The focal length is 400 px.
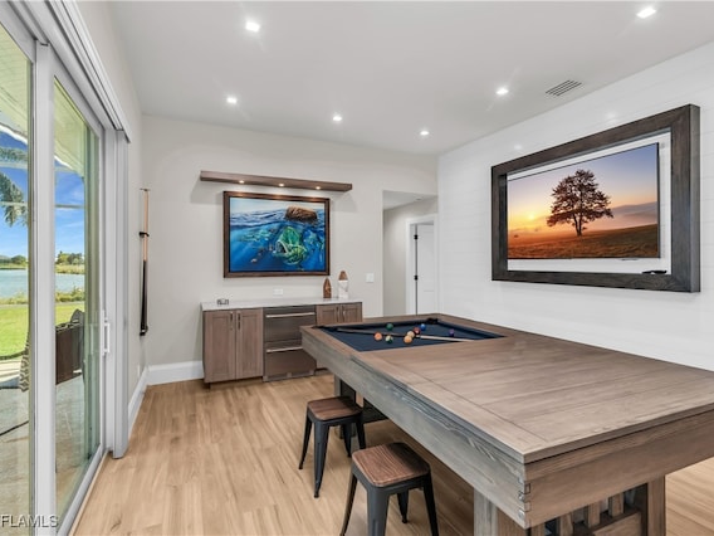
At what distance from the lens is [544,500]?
3.40ft

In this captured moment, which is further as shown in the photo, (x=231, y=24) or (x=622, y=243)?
(x=622, y=243)

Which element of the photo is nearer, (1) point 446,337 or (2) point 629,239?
(1) point 446,337

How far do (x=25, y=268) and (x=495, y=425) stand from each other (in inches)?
69.0

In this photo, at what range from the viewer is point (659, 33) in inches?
107

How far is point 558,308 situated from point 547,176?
140cm

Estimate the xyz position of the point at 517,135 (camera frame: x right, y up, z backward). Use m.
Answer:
(1.88, 1.55, -4.55)

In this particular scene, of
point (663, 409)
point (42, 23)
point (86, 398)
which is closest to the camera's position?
point (663, 409)

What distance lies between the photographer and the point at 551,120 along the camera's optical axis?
4.13m

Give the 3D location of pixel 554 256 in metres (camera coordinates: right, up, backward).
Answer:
(2.09, 0.12, -4.08)

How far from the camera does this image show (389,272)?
8.09 meters

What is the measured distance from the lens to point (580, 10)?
8.18ft

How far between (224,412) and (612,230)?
3852 mm

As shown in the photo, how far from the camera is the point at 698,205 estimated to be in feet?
9.41

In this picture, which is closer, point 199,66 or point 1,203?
point 1,203

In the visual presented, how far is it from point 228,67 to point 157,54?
1.68 ft

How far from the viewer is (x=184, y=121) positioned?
14.9 feet

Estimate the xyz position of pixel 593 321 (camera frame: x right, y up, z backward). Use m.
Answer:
(2.25, -0.51, -3.66)

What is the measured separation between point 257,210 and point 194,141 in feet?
3.33

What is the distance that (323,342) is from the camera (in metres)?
2.61

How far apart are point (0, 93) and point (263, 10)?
1708 millimetres

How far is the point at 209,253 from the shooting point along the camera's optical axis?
468 centimetres

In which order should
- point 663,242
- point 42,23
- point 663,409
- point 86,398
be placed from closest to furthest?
point 663,409
point 42,23
point 86,398
point 663,242
